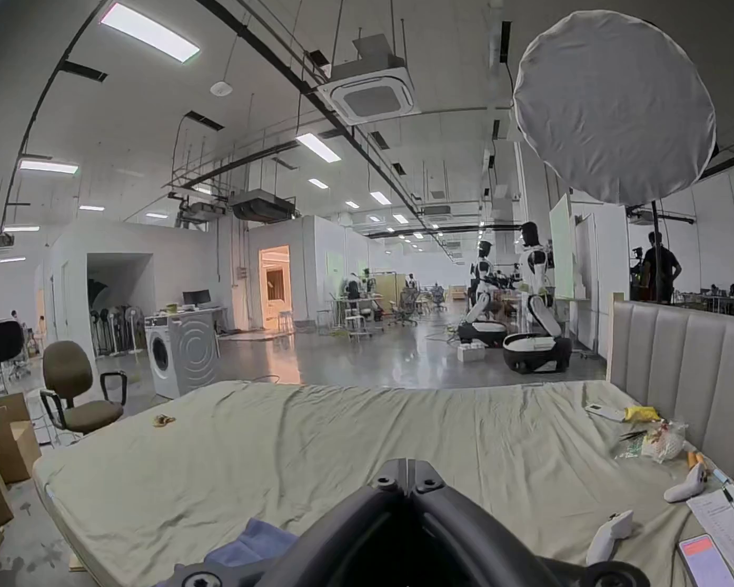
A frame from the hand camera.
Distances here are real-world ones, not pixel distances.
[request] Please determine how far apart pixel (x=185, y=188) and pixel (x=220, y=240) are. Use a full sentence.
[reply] As the crow flies, pixel (x=185, y=188) to pixel (x=220, y=240) is 1989 millimeters.
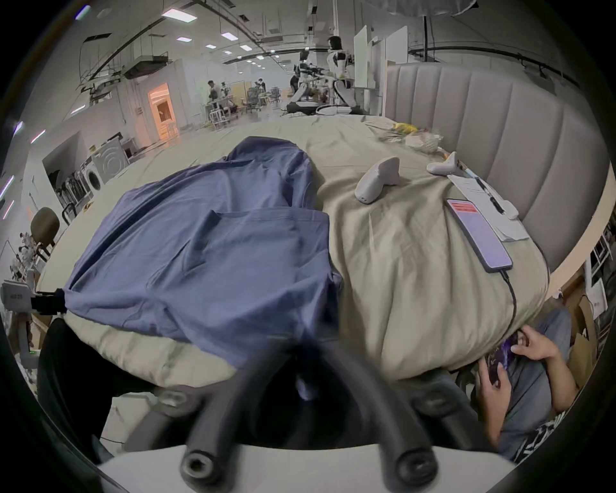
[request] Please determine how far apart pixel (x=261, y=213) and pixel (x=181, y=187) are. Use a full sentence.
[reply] As the crow flies, pixel (x=261, y=213) to pixel (x=181, y=187) is 276 millimeters.
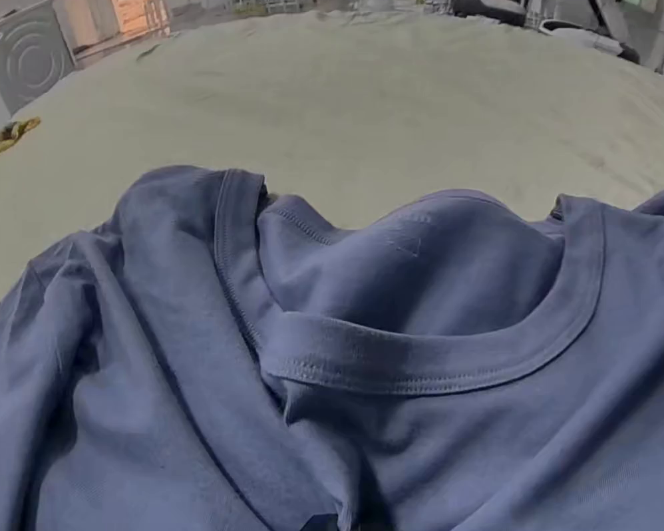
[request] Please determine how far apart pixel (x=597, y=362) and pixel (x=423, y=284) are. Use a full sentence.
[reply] As the crow flies, pixel (x=597, y=362) to pixel (x=423, y=284) is 62 millimeters.
